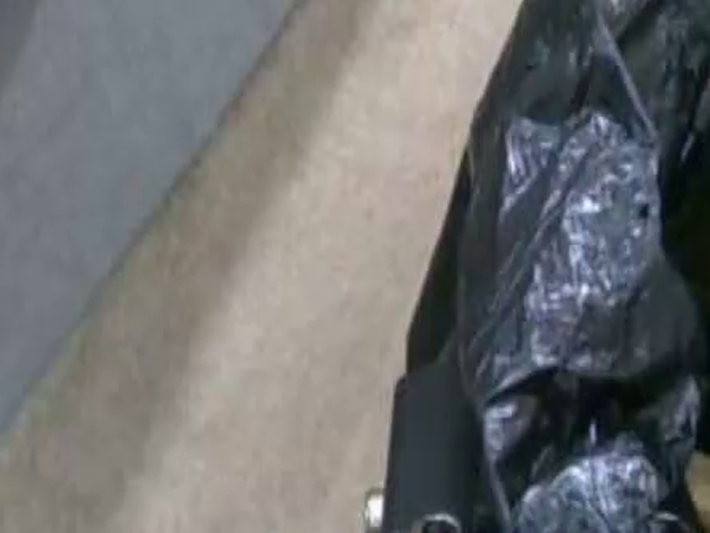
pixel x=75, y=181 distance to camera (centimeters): 47.3
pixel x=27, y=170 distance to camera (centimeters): 44.4
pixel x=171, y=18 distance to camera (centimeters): 49.0
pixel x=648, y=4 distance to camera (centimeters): 12.2
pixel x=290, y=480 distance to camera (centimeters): 44.8
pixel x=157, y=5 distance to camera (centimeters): 47.7
